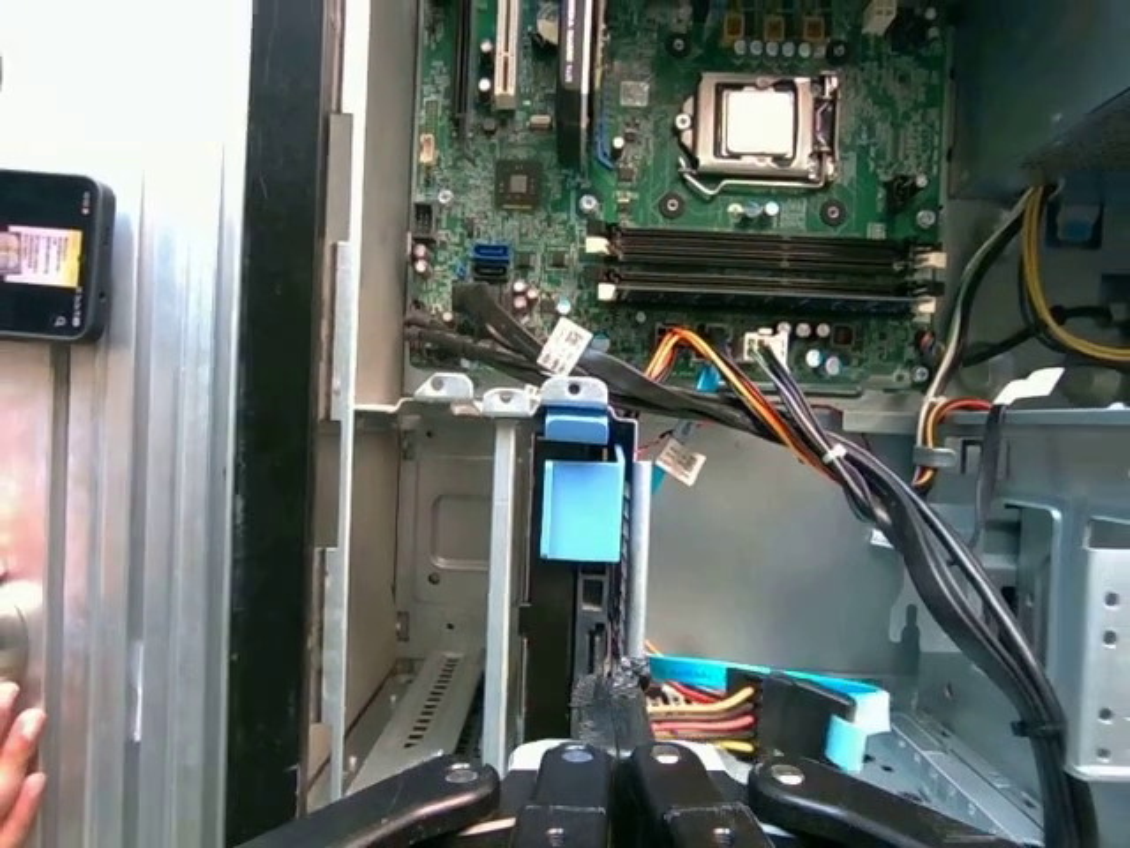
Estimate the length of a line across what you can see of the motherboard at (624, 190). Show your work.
True span ≈ 24.4 cm
Edge pixels: (416, 185), (942, 198)
Span in the image = √((942 − 416)² + (198 − 185)²) = 526 px
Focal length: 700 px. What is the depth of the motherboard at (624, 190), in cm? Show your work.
Distance from the camera = focal length × true span / span in the image = 700 × 24.4 / 526 = 32.5 cm
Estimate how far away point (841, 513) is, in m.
0.343
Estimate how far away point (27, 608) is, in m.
0.342
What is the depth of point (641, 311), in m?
0.312
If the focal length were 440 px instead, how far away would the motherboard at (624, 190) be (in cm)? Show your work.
Distance from the camera = focal length × true span / span in the image = 440 × 24.4 / 526 = 20.4 cm
